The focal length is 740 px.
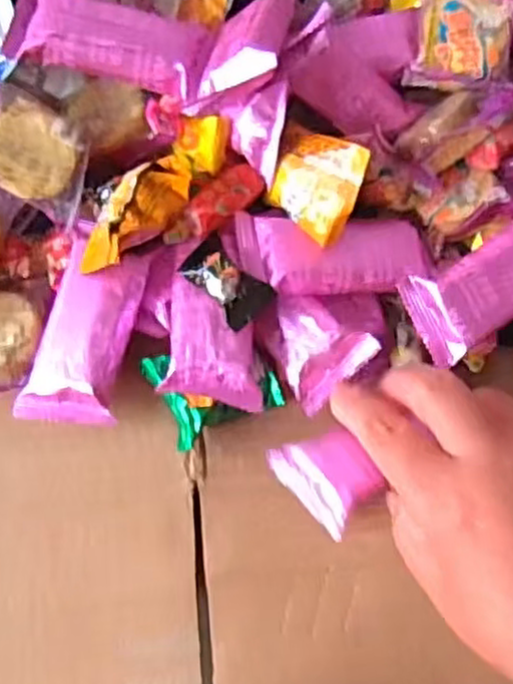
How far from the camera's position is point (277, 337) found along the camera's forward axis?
1.124 feet

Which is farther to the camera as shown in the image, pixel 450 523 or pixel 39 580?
pixel 39 580

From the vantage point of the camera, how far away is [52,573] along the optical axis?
0.34 metres

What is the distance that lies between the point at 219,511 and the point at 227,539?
0.01m

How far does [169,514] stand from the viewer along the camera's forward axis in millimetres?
342

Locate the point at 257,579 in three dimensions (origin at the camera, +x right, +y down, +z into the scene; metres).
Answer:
(0.000, 0.111, 0.344)

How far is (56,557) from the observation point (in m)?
0.34

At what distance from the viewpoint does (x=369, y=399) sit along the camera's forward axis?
317 millimetres

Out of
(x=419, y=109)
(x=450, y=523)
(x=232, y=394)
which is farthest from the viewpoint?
(x=419, y=109)

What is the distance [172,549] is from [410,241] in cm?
18.2

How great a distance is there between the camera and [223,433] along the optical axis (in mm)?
354

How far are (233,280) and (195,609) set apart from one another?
15.2 cm

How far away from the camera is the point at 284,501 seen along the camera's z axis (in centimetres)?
34.7

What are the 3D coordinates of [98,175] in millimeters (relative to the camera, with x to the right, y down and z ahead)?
(-76, -80, 361)

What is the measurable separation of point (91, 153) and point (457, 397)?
20.3cm

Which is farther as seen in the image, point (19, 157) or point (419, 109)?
point (419, 109)

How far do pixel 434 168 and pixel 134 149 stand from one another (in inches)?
5.72

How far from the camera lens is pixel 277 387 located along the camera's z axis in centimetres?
35.5

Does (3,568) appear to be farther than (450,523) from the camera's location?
Yes

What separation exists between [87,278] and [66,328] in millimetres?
25

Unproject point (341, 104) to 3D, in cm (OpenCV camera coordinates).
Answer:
(4.0, -11.3, 35.5)

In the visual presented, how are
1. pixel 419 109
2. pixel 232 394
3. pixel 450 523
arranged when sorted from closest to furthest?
pixel 450 523, pixel 232 394, pixel 419 109

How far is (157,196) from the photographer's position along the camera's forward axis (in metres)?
0.33
